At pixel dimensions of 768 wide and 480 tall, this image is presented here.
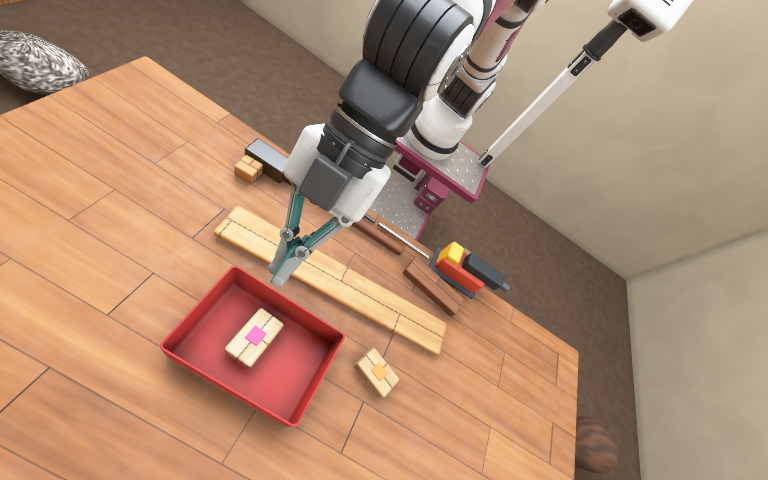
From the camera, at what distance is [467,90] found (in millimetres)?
786

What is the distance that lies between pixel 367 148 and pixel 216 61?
224.9 centimetres

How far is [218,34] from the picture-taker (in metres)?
2.09

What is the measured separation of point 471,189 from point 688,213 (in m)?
2.10

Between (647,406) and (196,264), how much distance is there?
103.80 inches

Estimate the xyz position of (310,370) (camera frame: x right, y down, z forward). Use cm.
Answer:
(-15.2, 27.0, 66.1)

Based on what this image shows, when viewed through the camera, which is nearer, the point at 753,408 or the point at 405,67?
the point at 405,67

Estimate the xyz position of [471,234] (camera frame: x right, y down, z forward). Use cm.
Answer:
(60.0, -3.8, 218.6)

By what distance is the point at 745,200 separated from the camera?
1932 millimetres

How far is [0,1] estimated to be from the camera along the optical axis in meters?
1.19

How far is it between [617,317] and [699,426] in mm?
810

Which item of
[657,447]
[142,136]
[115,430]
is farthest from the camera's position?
[657,447]

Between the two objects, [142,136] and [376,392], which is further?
[142,136]

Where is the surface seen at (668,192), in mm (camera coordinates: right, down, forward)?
(1853, -309, 2076)

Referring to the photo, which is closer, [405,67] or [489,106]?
[405,67]

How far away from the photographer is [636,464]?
1849mm

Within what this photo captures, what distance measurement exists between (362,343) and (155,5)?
2.52 metres

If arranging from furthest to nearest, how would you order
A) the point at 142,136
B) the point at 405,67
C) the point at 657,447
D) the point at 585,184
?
1. the point at 585,184
2. the point at 657,447
3. the point at 142,136
4. the point at 405,67

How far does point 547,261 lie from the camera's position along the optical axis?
2.39m

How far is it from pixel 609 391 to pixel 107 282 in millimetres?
2578

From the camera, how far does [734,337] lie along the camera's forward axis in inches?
71.74

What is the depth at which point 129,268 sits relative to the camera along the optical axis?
0.62 m

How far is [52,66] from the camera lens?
1342 millimetres
